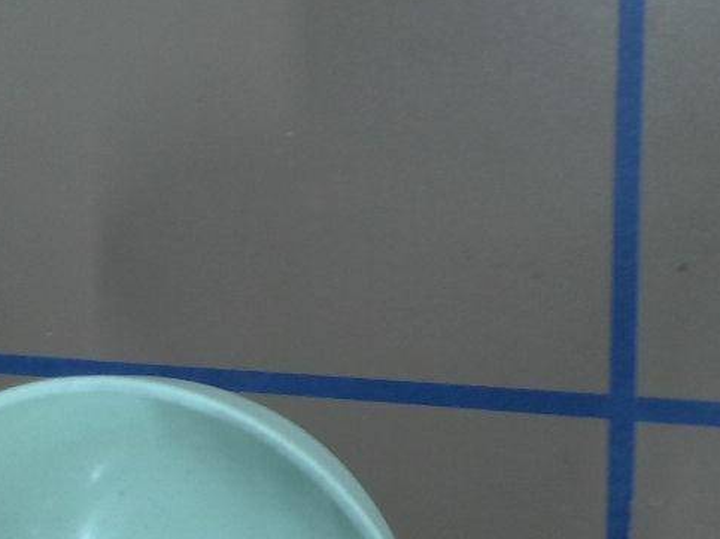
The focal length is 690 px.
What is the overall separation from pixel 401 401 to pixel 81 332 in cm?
15.4

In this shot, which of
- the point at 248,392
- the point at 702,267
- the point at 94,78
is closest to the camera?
the point at 702,267

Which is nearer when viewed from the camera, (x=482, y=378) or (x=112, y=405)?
(x=112, y=405)

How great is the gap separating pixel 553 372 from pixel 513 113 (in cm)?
10.7

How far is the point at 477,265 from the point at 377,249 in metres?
0.04

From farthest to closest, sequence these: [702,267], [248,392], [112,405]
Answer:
[248,392]
[702,267]
[112,405]

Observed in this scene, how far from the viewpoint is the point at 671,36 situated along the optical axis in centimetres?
27.3

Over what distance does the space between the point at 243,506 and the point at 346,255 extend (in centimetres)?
13.4

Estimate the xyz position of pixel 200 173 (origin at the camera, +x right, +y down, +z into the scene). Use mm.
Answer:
(-72, -43, 312)

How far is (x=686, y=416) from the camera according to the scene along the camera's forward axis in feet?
0.87

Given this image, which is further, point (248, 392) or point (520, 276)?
point (248, 392)

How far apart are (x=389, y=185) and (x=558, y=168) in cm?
6.9

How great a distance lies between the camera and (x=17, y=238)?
331 millimetres

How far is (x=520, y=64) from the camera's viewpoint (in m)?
0.28

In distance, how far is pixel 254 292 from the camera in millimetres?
304

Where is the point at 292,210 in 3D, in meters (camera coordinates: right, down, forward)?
(-0.029, -0.026, 0.302)

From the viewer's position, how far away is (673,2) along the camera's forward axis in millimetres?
274

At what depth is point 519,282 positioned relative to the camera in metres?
0.28

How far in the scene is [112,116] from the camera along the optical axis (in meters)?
0.32

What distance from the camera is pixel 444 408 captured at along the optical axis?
284 mm

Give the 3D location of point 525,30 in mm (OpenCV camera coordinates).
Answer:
(68, -98, 285)

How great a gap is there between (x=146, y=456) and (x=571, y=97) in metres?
0.21

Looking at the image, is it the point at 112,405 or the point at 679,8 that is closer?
the point at 112,405
